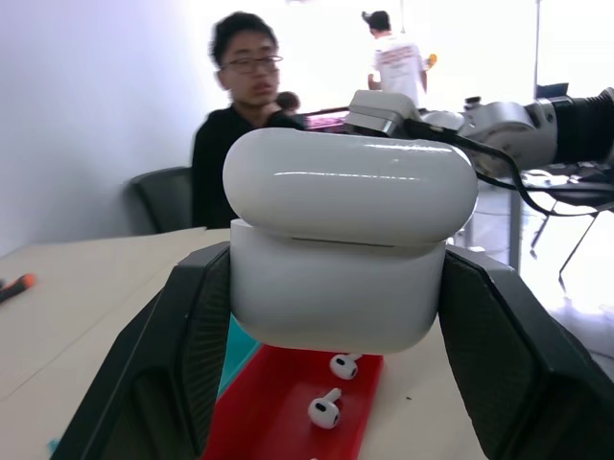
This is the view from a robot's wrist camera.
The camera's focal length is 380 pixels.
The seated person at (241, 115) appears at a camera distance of 93.7 centimetres.
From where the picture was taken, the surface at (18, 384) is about 32.4 centimetres away.
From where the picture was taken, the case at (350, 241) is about 8.3 centimetres away.
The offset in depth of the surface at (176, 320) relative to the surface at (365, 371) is -20.7 centimetres.
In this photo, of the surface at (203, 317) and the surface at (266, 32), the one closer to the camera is the surface at (203, 317).
